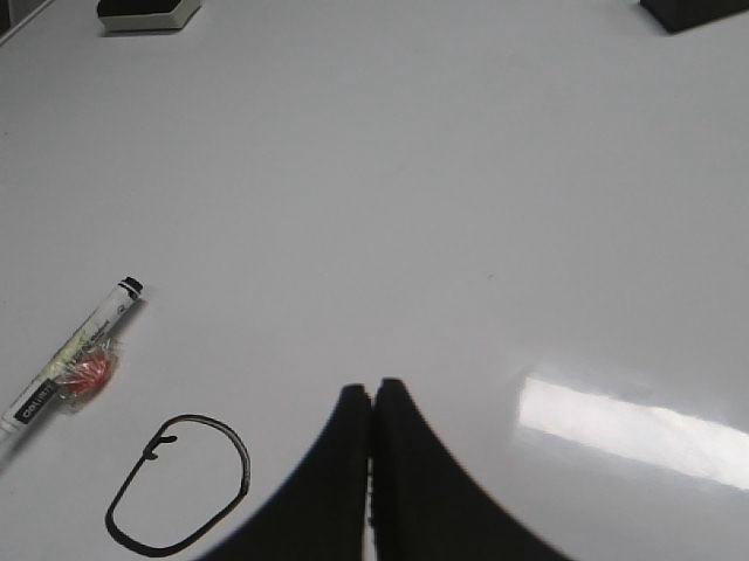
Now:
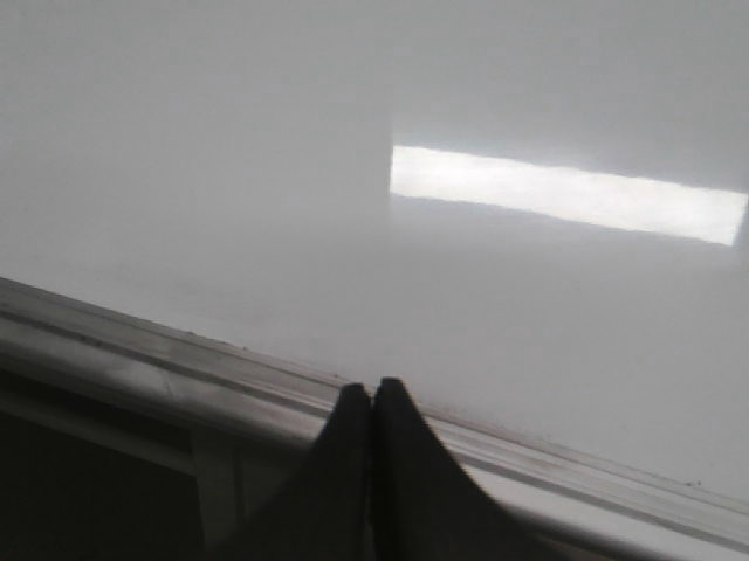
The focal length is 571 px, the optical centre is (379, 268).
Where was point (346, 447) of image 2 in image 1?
on the gripper
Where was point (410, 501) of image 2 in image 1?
on the gripper
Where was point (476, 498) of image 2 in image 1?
on the gripper
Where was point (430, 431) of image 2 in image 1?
on the gripper
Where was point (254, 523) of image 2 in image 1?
on the gripper
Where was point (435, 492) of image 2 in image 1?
on the gripper
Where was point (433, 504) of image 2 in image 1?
on the gripper
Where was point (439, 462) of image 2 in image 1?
on the gripper
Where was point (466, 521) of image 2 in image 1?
on the gripper
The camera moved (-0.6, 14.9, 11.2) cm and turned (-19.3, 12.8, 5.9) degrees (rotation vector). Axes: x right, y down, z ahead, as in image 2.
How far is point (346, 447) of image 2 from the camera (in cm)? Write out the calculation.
Match in image 1: it moves with the camera, so can't triangulate
Depth by eye ≈ 8.7 cm
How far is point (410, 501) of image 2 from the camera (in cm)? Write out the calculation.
Match in image 1: it moves with the camera, so can't triangulate
Depth by eye ≈ 7.3 cm
